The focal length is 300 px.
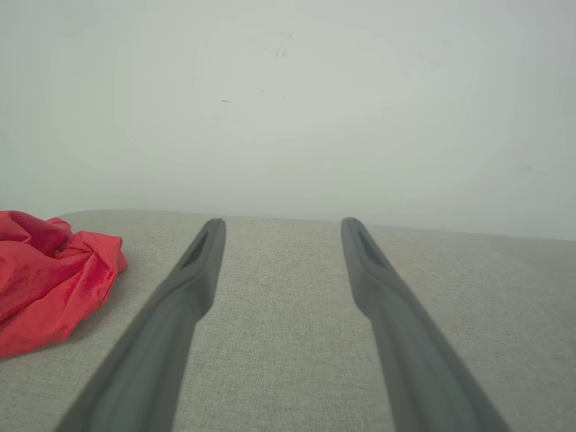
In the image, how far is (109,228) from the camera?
1.446 feet

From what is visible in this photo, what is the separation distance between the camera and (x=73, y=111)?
60.6 centimetres

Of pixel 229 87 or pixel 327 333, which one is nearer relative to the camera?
pixel 327 333

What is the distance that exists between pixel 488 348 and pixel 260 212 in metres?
0.512

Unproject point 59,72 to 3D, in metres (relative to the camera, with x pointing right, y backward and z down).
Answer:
(-0.460, -0.570, -0.289)

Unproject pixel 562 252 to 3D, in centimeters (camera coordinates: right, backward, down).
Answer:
(42.8, -43.6, 5.7)

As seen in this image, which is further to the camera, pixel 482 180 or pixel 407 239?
pixel 482 180

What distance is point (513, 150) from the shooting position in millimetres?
599

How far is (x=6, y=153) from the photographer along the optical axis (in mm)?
659

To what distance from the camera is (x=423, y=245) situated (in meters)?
0.426

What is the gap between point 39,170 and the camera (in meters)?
0.673

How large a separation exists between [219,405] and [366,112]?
54.3cm

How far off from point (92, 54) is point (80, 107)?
0.368ft

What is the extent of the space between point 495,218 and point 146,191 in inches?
32.35

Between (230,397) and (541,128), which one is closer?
(230,397)

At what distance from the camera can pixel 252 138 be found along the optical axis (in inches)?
24.21

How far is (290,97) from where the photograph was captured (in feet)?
1.883

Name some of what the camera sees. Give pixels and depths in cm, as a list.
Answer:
- garment (1, 285): 23.2 cm
